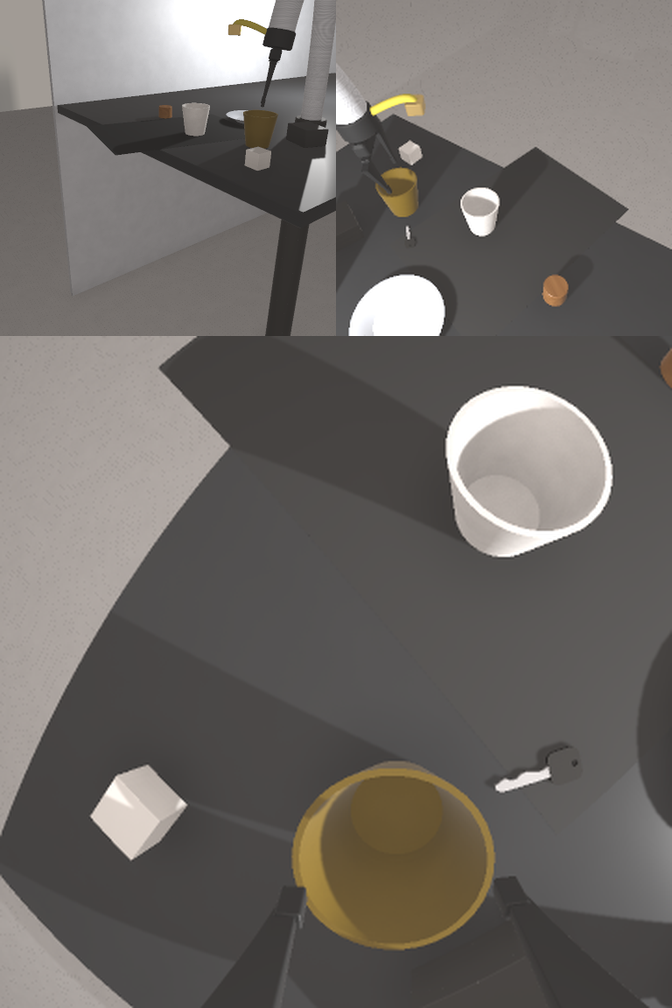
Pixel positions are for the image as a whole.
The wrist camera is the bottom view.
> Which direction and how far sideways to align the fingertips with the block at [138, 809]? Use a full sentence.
Compared with the fingertips, the block at [138, 809] sits off to the side by 14.0 cm left.
